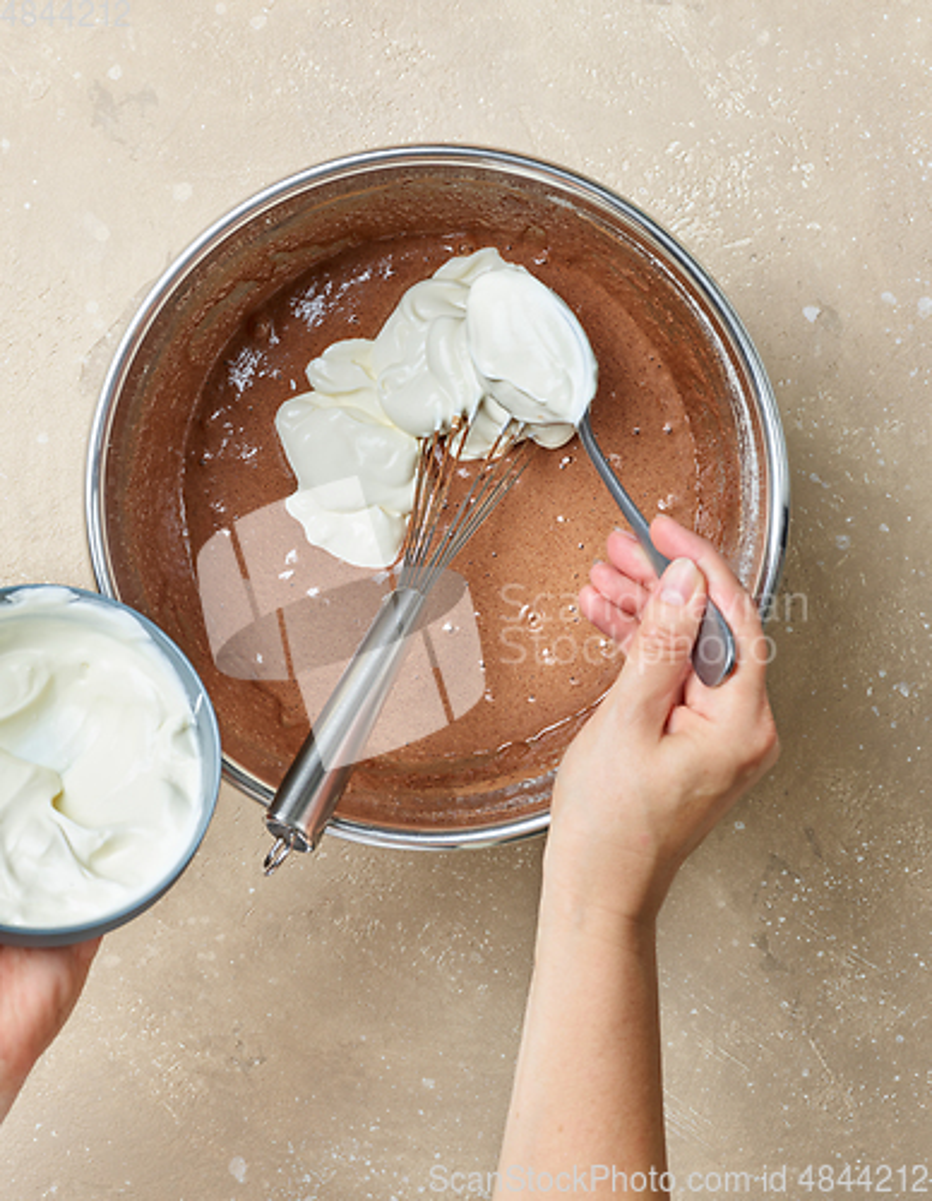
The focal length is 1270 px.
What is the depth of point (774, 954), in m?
0.519
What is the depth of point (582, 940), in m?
0.432
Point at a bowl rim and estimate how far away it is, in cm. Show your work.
Position in the image: (464, 162)
Edges: (104, 383), (781, 426)
Size in the image = √((781 − 104)² + (426 − 383)²) = 678 px
True size ≈ 24.5 cm
Distance = focal length × true size ÷ size in the image = 1270 × 24.5 ÷ 678 = 45.9 cm
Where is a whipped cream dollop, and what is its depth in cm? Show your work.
Position in the image: (426, 392)
Edges: (289, 508), (558, 296)
Size in the image = √((558 − 289)² + (508 − 296)²) = 342 px
True size ≈ 13.2 cm
Distance = focal length × true size ÷ size in the image = 1270 × 13.2 ÷ 342 = 49.0 cm
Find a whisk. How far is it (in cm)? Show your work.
Position in the image: (390, 630)
Edges: (270, 870), (510, 423)
Size in the image = √((510 − 270)² + (870 − 423)²) = 507 px
True size ≈ 18.5 cm
Distance = focal length × true size ÷ size in the image = 1270 × 18.5 ÷ 507 = 46.3 cm
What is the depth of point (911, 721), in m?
0.518
